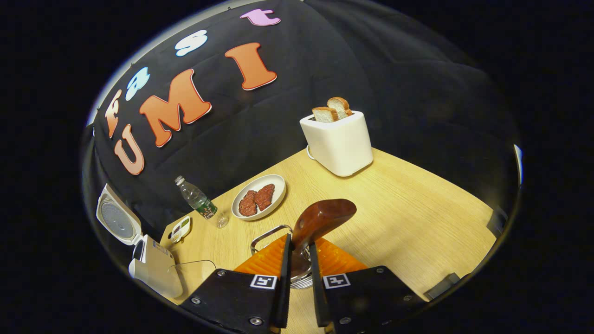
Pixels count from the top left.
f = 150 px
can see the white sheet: false
further back: the point at (x=371, y=242) or the point at (x=389, y=73): the point at (x=389, y=73)
can see the table: true
farther object (the point at (x=293, y=82) | the point at (x=358, y=228)): the point at (x=293, y=82)
the plate depth: 44.0 cm
the toaster camera depth: 31.1 cm
